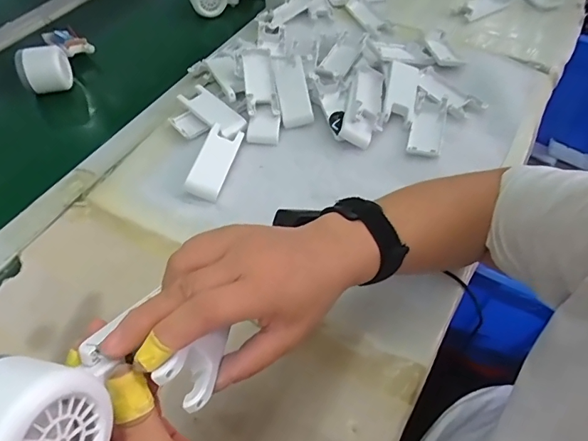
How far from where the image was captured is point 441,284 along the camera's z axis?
1.415 feet

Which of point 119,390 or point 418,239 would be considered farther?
point 418,239

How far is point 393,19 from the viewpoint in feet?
2.21

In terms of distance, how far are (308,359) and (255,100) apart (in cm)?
31.5

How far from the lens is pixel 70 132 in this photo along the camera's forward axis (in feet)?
1.94

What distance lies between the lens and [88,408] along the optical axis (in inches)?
7.93

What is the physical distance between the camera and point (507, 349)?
2.006 feet

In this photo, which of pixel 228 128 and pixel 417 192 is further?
pixel 228 128

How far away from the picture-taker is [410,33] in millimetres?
651

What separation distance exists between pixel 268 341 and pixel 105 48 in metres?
0.81

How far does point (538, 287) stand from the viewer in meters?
0.32

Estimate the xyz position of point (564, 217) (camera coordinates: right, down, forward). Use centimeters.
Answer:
(17.6, -0.2, 28.8)

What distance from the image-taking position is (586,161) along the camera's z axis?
2.713 ft

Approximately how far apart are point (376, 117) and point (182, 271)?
1.192 feet

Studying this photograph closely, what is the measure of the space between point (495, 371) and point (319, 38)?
1.757 feet

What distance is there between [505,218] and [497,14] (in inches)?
19.79

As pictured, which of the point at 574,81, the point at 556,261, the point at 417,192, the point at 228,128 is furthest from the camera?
the point at 574,81

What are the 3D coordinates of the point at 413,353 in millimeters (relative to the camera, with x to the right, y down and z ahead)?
(106, 118, 395)

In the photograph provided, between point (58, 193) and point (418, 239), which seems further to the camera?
point (58, 193)

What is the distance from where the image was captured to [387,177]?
1.722 feet

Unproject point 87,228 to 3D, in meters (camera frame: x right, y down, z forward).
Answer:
(-0.221, 0.009, 0.474)

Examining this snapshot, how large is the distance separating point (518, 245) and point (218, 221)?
11.65 inches

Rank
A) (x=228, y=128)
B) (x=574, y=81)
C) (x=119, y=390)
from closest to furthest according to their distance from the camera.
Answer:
(x=119, y=390) → (x=228, y=128) → (x=574, y=81)
